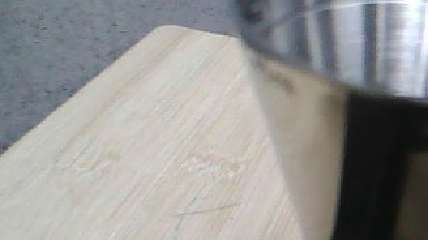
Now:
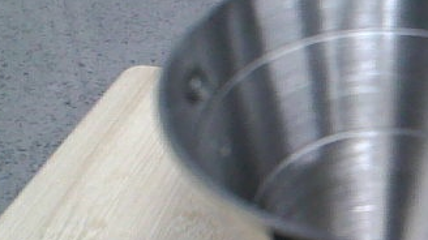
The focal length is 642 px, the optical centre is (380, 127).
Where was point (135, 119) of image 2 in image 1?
[160, 69]
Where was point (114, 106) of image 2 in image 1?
[141, 56]
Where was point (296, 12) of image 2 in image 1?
moved
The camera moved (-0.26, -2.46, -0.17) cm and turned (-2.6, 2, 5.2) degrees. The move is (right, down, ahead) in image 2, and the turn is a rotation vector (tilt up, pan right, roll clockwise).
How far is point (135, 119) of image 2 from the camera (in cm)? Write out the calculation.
Match in image 1: (160, 69)
Lens distortion: small
Without the rotation = (160, 69) rotated by (2.6, -2, -5.2) degrees = (128, 60)
Shift in y = 60 - 119 = -59 px
Pixels from centre = 60 - 127 = -67 px
Depth = (focal length · move down - pixels from centre · move ahead) / shift = (642 · (-2.46) - (-67) · (-0.17)) / (-59) = (-1579.32 - 11.39) / (-59) = -1590.71 / (-59) = 27.0 cm
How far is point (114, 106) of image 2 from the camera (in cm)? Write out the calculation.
Match in image 1: (141, 56)
Lens distortion: small
Without the rotation = (141, 56) rotated by (2.6, -2, -5.2) degrees = (107, 49)
Shift in y = 49 - 106 = -57 px
Pixels from centre = 49 - 127 = -78 px
Depth = (focal length · move down - pixels from centre · move ahead) / shift = (642 · (-2.46) - (-78) · (-0.17)) / (-57) = (-1579.32 - 13.26) / (-57) = -1592.58 / (-57) = 27.9 cm
